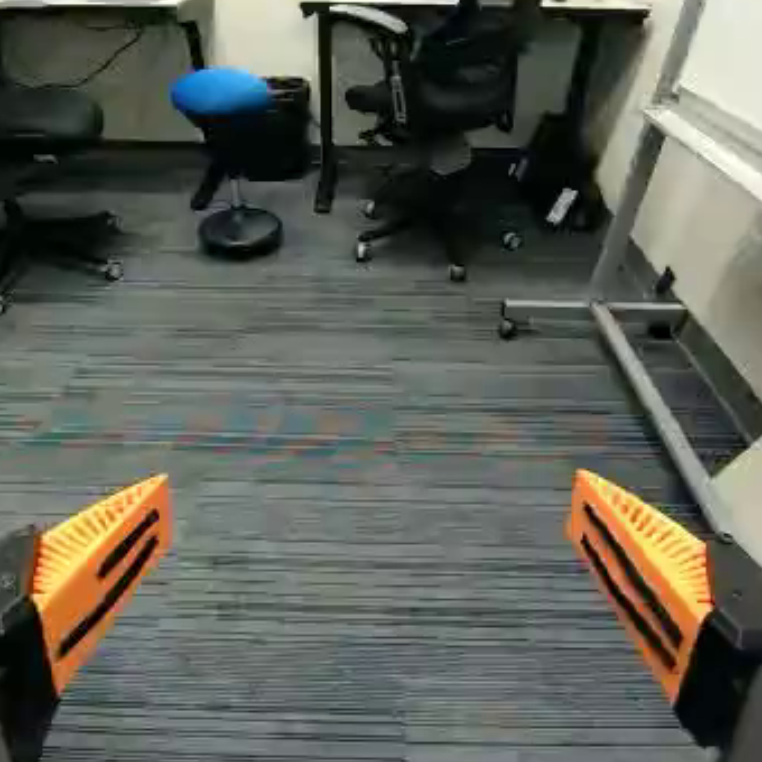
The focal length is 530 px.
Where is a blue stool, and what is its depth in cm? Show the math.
Pixel: (227, 101)
Endpoints: (215, 69), (254, 255)
Span in pixels = √((254 − 215)² + (255 − 69)²) = 190 px
Physical span ≈ 62.3 cm
Depth = focal length × physical span / span in pixels = 530 × 62.3 / 190 = 173.8 cm
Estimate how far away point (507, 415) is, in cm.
142.5
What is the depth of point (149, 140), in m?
2.79
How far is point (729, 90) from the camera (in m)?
1.03
